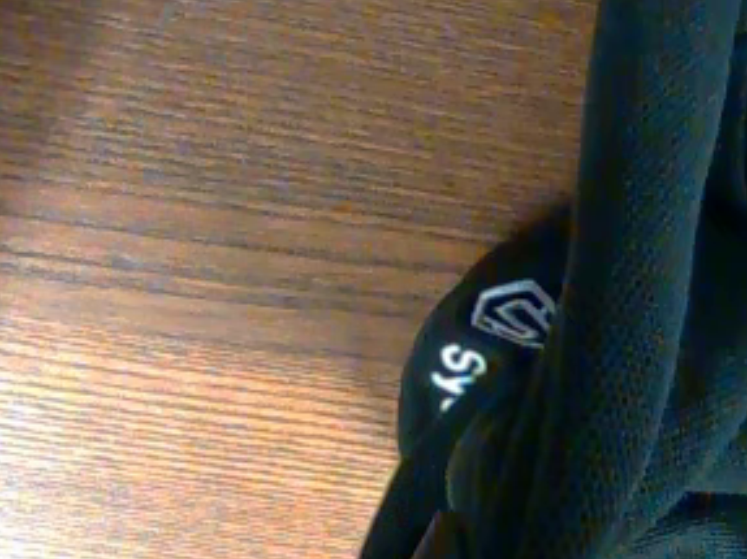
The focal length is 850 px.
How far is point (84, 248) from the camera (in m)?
0.17
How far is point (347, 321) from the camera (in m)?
0.18
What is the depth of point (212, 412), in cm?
18.2
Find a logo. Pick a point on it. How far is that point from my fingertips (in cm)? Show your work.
Where the fingertips would meet: at (491, 553), depth ≈ 9.5 cm
Logo: at (516, 305), depth ≈ 17.5 cm
Ahead = object depth − fingertip depth = 17.5 − 9.5 = 8.0 cm
Right of the fingertips ≈ 0.4 cm
Down from the fingertips ≈ -2.3 cm
Total distance = √(ahead² + right² + down²) = √(8.0² + 0.4² + (-2.3)²) = 8.3 cm
